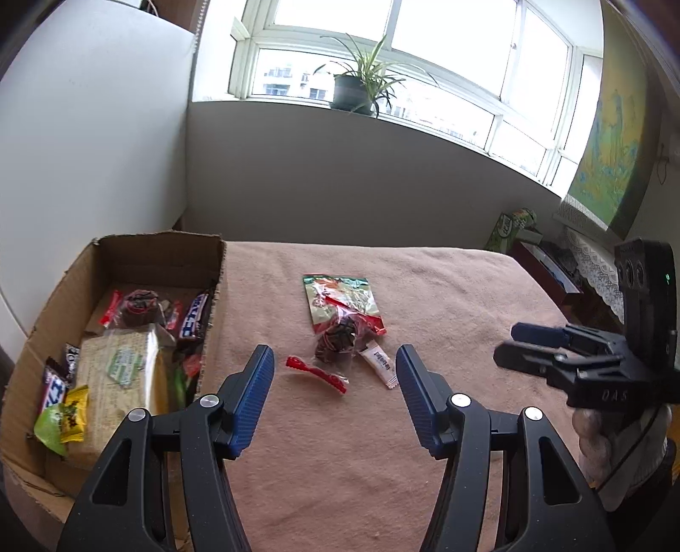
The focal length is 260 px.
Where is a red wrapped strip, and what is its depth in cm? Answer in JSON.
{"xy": [317, 374], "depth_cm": 21.3}
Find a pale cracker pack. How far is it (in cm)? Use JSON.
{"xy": [121, 382], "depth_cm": 12.7}
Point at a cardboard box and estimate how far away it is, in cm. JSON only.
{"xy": [221, 272], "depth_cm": 19.4}
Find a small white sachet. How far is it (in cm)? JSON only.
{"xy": [378, 365], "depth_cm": 22.9}
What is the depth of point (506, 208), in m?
0.859
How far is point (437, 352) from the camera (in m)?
0.259
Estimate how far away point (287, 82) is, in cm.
107.9
